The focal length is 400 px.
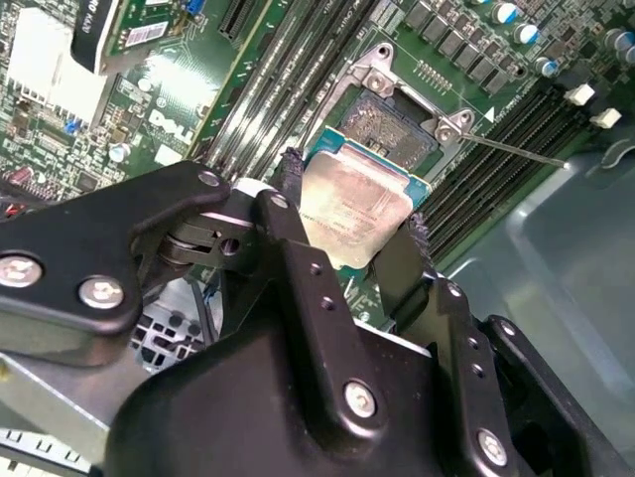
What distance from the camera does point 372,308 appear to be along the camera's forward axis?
286 mm

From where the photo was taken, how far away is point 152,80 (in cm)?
20.6

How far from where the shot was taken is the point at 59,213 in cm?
7.0

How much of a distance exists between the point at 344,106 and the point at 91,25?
119mm

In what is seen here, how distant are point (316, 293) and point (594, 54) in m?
0.200

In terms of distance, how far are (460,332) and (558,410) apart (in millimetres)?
26

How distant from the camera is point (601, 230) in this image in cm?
18.3

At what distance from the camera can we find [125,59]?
0.514 feet

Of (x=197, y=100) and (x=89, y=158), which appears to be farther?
(x=89, y=158)

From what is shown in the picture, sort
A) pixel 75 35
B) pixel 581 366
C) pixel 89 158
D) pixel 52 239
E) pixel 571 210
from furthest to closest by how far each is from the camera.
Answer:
1. pixel 89 158
2. pixel 571 210
3. pixel 581 366
4. pixel 75 35
5. pixel 52 239

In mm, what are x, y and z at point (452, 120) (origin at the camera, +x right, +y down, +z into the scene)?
(73, -62, 209)

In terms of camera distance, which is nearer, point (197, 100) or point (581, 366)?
point (581, 366)

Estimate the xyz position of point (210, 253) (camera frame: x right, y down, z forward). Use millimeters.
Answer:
(-28, 5, 103)

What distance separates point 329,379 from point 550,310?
162 millimetres

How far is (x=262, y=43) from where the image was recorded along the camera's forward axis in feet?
0.589

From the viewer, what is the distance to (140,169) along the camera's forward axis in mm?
235

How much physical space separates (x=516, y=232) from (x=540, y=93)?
0.077 metres

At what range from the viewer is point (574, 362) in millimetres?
160

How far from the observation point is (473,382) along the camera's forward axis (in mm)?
80

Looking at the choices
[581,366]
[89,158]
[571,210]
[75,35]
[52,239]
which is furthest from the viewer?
[89,158]

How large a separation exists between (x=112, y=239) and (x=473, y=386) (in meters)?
0.075

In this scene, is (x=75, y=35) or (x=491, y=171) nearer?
(x=75, y=35)

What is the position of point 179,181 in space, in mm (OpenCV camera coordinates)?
(-34, -14, 97)
